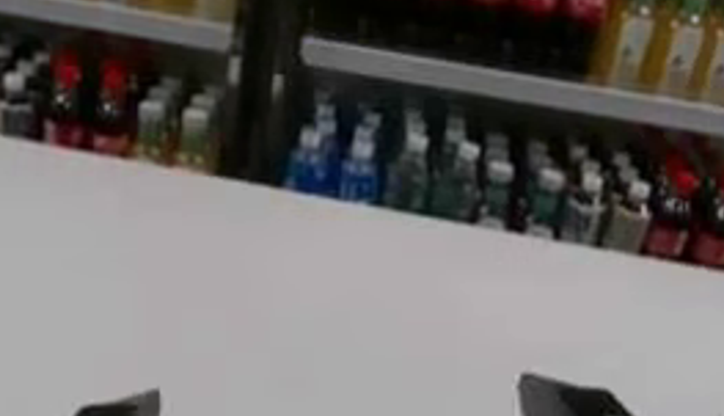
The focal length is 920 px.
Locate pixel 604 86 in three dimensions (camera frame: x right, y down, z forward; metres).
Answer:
(0.357, -0.179, 1.369)

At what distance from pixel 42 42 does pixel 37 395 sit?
4.156 ft

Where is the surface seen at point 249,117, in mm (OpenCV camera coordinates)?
(-167, -133, 1332)

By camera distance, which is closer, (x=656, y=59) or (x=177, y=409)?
(x=177, y=409)

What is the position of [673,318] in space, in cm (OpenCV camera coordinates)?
(20.4, 7.2, 60.9)

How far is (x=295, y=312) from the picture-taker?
0.532 meters

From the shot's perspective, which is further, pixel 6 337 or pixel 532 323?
pixel 532 323

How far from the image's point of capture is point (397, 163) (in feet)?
4.603

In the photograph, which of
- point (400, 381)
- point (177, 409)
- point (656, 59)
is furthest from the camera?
point (656, 59)

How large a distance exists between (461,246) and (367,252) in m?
0.074

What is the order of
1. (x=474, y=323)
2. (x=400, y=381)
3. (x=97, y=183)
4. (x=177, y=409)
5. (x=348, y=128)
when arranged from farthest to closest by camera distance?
1. (x=348, y=128)
2. (x=97, y=183)
3. (x=474, y=323)
4. (x=400, y=381)
5. (x=177, y=409)

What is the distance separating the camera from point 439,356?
0.518m

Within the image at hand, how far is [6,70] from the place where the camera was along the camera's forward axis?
57.93 inches

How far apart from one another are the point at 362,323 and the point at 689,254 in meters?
1.056

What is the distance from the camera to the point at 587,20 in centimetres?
135.2

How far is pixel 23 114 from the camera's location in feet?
4.581

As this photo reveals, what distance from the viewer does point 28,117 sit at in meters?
1.402

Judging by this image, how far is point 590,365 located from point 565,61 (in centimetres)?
91.3

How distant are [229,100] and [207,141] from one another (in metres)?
0.143

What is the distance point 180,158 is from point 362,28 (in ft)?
1.143

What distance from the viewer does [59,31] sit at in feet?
5.131

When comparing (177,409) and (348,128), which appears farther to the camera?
(348,128)

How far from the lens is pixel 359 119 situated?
154.6 cm
